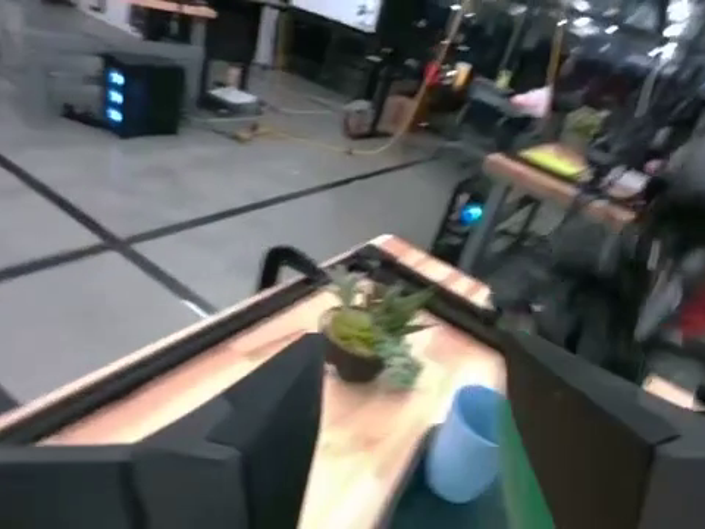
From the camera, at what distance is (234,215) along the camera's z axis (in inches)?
107.23

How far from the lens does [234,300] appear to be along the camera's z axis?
205.2 cm

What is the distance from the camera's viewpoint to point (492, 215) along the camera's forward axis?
2.055 metres

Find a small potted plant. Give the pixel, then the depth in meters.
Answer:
(367, 326), 0.564 meters

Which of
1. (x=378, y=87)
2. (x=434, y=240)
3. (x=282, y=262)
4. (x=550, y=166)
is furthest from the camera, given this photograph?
(x=378, y=87)

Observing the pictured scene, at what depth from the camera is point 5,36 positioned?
305.1 centimetres

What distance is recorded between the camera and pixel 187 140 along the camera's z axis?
3.506 metres

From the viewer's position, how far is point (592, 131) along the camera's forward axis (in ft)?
7.797

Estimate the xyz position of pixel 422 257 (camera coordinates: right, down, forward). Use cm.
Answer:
(13.9, -1.3, 94.2)

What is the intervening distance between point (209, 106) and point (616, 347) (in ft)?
13.670

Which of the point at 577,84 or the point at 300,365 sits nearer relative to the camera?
the point at 300,365

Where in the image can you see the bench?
(232, 373)

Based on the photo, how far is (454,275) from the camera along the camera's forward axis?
914 mm

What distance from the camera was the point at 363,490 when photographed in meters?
0.464

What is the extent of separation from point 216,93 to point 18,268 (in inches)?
106.37

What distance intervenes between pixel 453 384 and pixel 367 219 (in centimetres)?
254.6

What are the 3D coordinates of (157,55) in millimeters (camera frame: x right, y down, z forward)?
(-1291, -1391, 3200)

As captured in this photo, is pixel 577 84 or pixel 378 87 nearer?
pixel 577 84

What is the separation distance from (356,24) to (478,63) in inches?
52.86

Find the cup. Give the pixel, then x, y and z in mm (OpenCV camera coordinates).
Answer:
(464, 440), at (103, 161, 430)
